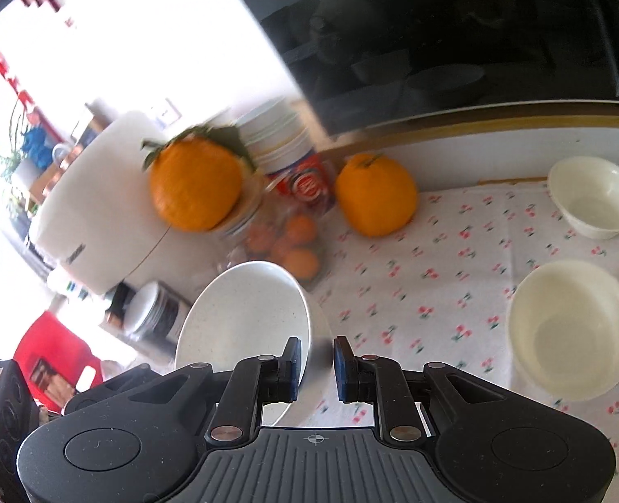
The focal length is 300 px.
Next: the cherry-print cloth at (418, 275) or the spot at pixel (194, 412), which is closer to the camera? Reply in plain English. In this photo, of the cherry-print cloth at (418, 275) and the spot at pixel (194, 412), the one closer to the camera is the spot at pixel (194, 412).
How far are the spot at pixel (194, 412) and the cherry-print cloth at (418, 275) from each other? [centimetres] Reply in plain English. The segment joining the spot at pixel (194, 412) and the cherry-print cloth at (418, 275) has a length of 28.0 centimetres.
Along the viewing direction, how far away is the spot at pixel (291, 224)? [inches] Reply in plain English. The spot at pixel (291, 224) has a depth from the camera of 13.7 inches.
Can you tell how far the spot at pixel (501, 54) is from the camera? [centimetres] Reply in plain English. Along the camera's viewing axis, the spot at pixel (501, 54) is 19.4 centimetres out.
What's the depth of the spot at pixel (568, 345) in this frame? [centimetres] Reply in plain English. The camera sees the spot at pixel (568, 345) at a depth of 17.8 centimetres.
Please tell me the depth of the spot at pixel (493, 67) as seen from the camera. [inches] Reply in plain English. In camera coordinates, the spot at pixel (493, 67) has a depth of 8.2 inches.
